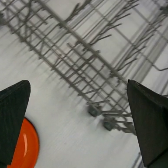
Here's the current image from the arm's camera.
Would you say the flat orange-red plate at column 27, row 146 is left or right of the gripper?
left
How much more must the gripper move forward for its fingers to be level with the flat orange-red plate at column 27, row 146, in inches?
around 0.5 inches
